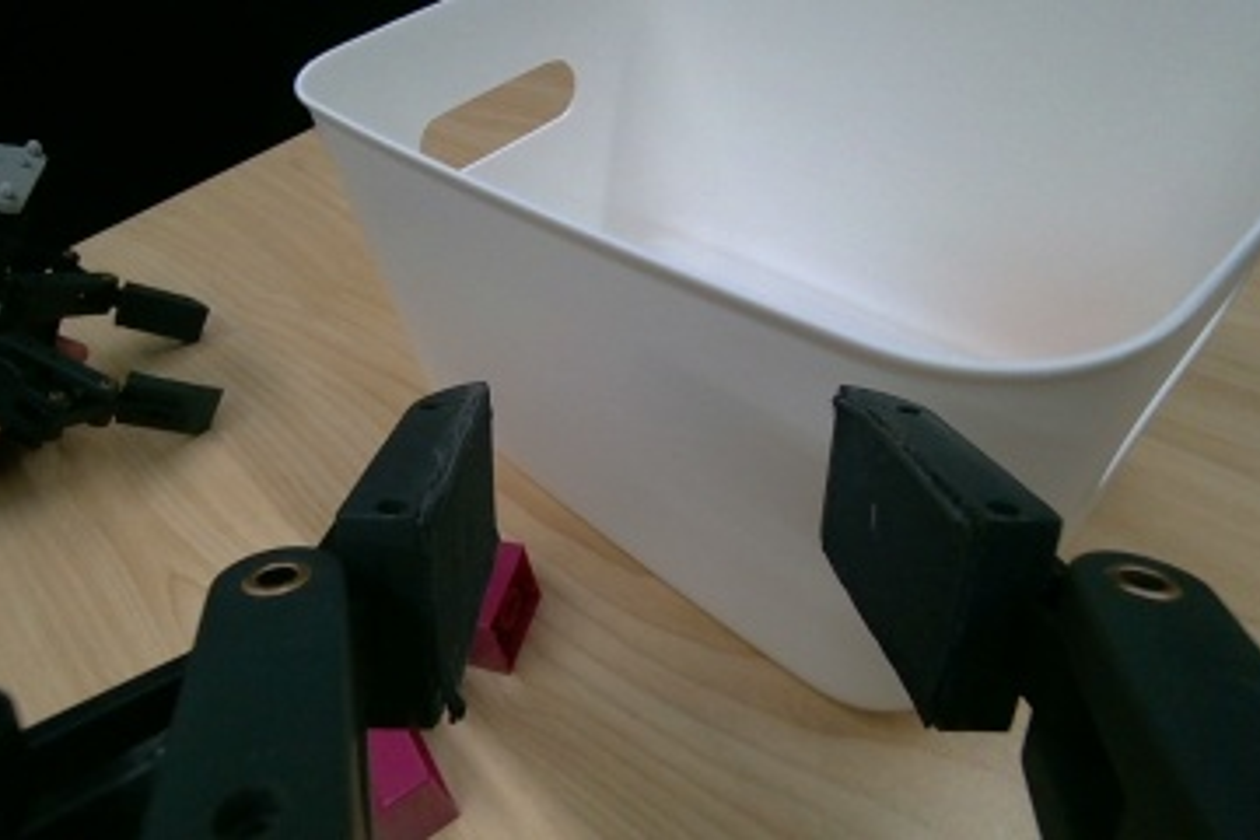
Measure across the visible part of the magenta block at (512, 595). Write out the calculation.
True span ~ 4.1 cm
Opposite edges: (494, 671), (524, 549)
Apparent span = sqrt((524 - 494)**2 + (671 - 549)**2) = 126 px
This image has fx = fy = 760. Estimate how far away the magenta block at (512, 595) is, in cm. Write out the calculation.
Depth = focal length * true span / apparent span = 760 * 4.1 / 126 = 24.7 cm
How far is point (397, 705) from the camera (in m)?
0.077
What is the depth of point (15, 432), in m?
0.303
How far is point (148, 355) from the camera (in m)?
0.407
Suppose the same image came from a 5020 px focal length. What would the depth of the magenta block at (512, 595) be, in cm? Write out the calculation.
Depth = focal length * true span / apparent span = 5020 * 4.1 / 126 = 163.3 cm
